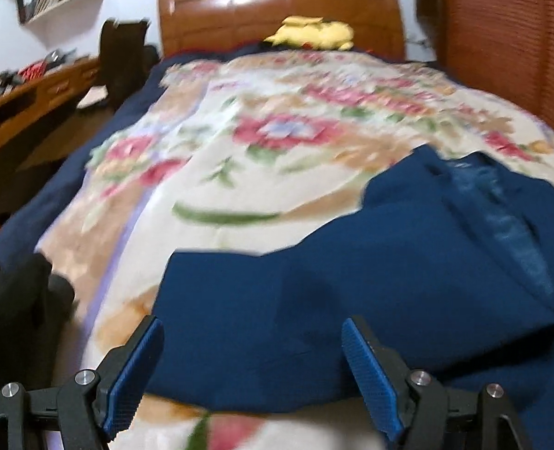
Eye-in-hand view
<question>What's the distance from my viewpoint to the surface at <390, 361>, in millimeters? Leave out the unit.</question>
<answer>77</answer>
<question>What's the distance to the surface at <332, 160> from the camera position, in millimeters? Leave out the unit.</question>
<answer>375</answer>
<question>Between the surface at <111, 180> and the surface at <282, 387>, which is further from where the shot was taken?</question>
<answer>surface at <111, 180></answer>
<question>Say whether the surface at <204, 151> is located less than 200 millimetres from the camera that shot this.</question>
<answer>no</answer>
<question>Let me check the distance from the surface at <111, 180> to the surface at <332, 160>. (Unit: millimeters) Leave out the unit.</question>
<answer>315</answer>
<question>Depth estimate for the surface at <300, 170>, please. (Unit: millimeters) Leave out the unit.</question>
<answer>353</answer>
